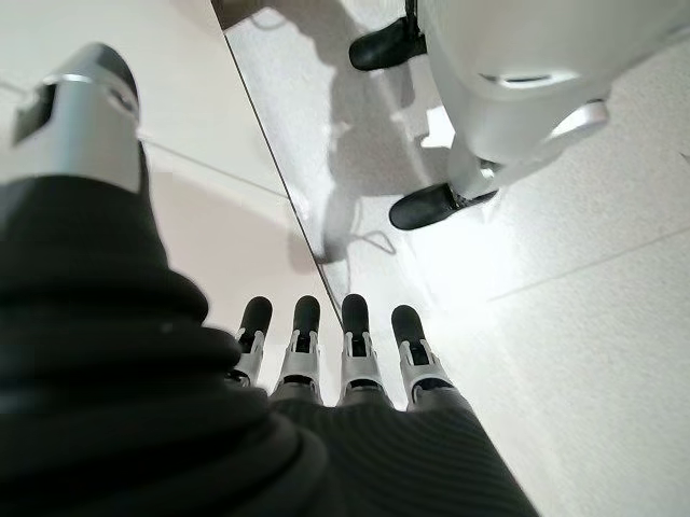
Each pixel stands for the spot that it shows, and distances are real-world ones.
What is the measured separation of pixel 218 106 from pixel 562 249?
0.559 meters

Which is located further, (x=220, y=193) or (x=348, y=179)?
(x=348, y=179)

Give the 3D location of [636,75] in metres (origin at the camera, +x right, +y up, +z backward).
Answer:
(0.505, 0.292, -0.494)

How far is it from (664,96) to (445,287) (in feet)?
1.474

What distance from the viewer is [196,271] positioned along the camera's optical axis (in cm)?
23.8

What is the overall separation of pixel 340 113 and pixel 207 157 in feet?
1.116

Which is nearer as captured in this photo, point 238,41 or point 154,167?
point 154,167

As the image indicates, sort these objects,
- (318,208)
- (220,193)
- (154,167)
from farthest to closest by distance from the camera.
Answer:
1. (318,208)
2. (220,193)
3. (154,167)

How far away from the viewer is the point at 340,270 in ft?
1.925

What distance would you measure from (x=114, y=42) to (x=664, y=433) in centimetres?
88.1

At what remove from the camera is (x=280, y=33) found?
59.5cm

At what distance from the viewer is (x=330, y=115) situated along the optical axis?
58.3 centimetres

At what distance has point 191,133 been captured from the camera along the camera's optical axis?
1.014 ft

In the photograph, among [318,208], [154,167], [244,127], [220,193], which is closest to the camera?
[154,167]

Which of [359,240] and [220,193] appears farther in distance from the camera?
[359,240]

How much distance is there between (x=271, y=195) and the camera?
44.8cm

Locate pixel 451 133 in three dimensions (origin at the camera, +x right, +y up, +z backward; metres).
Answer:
(0.226, 0.216, -0.545)

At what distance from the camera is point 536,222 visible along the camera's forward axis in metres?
0.526

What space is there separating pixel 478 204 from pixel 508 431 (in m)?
0.389

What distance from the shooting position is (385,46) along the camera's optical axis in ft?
1.790

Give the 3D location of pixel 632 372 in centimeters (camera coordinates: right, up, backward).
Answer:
(50.0, -17.9, -50.2)

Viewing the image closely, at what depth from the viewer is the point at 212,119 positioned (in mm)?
368

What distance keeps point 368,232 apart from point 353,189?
83 mm
